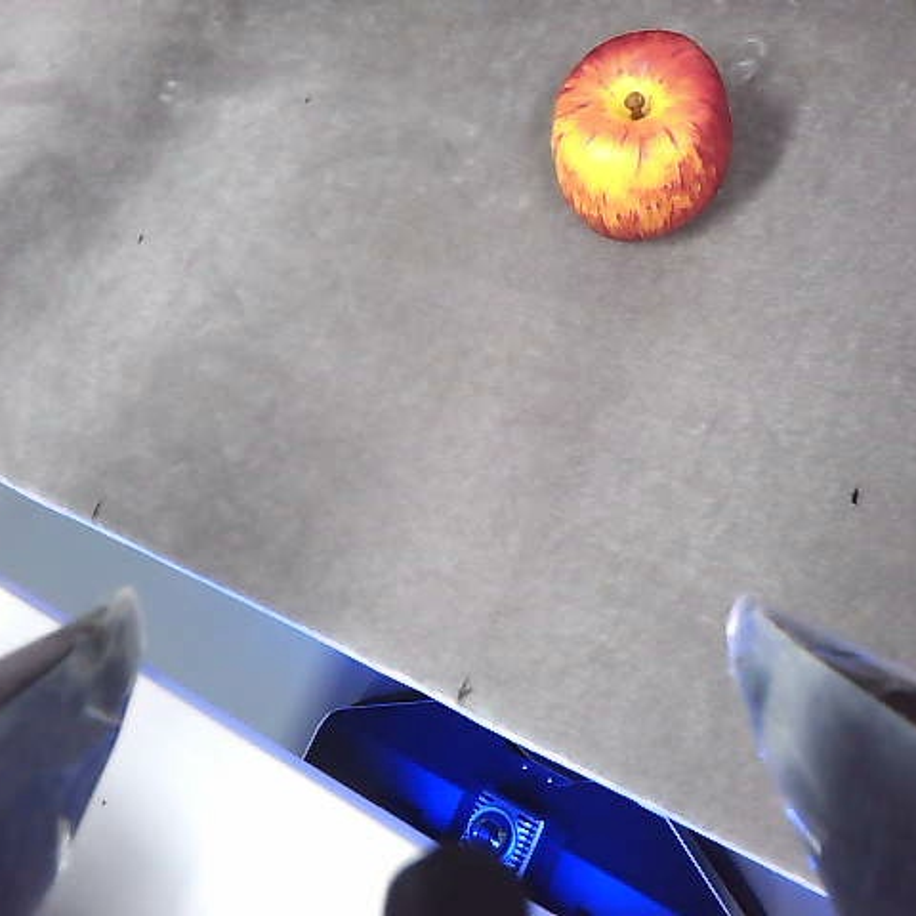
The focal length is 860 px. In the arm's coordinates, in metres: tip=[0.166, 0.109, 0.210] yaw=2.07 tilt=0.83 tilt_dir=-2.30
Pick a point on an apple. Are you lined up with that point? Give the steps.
Apple: at (642, 130)
Going straight down, the gripper lands at: (628, 736)
Error right in the picture ≈ 0.031 m
Error up in the picture ≈ 0.204 m
Picture right, in the arm's axes = (cos(yaw), sin(yaw)) = (cos(2.07), sin(2.07)) = (-0.479, 0.878)
Picture up, in the arm's axes = (-sin(yaw), cos(yaw)) = (-0.878, -0.479)
Move = error right × picture right + error up × picture up = 0.031 × (-0.479, 0.878) + 0.204 × (-0.878, -0.479) = (-0.194, -0.070) m
New position = tip + move = (0.166, 0.109) + (-0.194, -0.070) = (-0.028, 0.039) m
Length of the move = √((-0.194)² + (-0.070)²) = 0.206 m
Lined up (within 0.02 m)? 0.206 ≥ 0.02, so no
